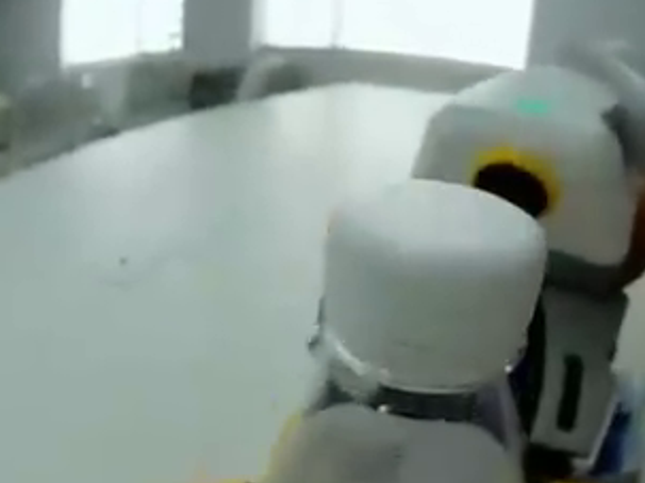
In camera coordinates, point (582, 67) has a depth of 127 mm.
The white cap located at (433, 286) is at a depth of 63 mm.
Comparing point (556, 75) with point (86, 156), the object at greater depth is point (86, 156).
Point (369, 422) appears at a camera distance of 71 mm.
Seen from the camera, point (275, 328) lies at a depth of 333 mm.
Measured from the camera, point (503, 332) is 65 mm away.
